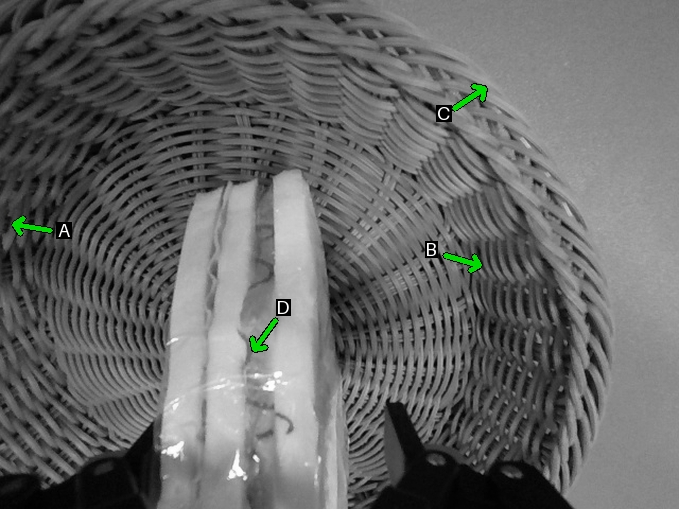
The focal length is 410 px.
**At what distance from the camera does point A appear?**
About 0.178 metres.

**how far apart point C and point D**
About 0.101 metres.

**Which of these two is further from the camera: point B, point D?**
Point B.

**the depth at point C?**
About 0.117 metres.

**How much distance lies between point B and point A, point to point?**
About 0.200 metres.

